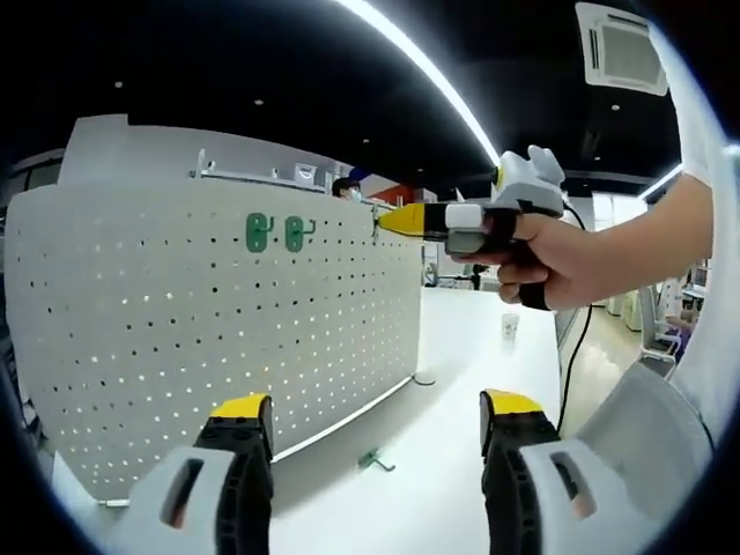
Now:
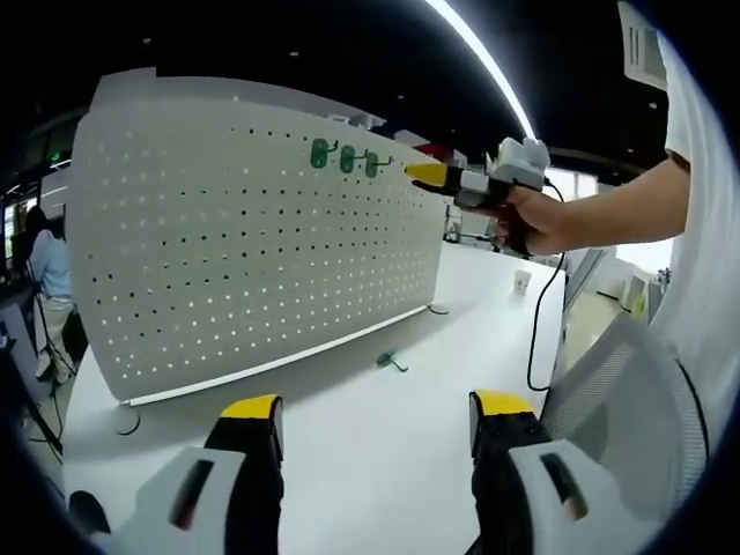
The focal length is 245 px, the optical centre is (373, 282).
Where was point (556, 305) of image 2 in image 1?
[549, 343]
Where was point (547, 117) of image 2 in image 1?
[511, 140]
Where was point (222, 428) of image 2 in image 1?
on the gripper
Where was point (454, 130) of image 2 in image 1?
[421, 168]
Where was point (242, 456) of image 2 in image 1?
on the gripper
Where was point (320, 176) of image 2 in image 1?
[261, 263]
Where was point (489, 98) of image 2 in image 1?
[453, 132]
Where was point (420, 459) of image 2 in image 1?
out of view
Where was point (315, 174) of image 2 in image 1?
[253, 261]
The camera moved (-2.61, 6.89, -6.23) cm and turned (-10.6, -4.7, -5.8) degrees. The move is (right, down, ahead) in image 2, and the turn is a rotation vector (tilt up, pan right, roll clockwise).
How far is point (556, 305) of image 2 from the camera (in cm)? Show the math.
In image 1: (549, 343)
Lens distortion: too large to triangulate
Estimated depth ≈ 72.1 cm
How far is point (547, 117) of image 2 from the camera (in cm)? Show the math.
In image 1: (511, 140)
Lens distortion: too large to triangulate
Estimated depth ≈ 237.7 cm
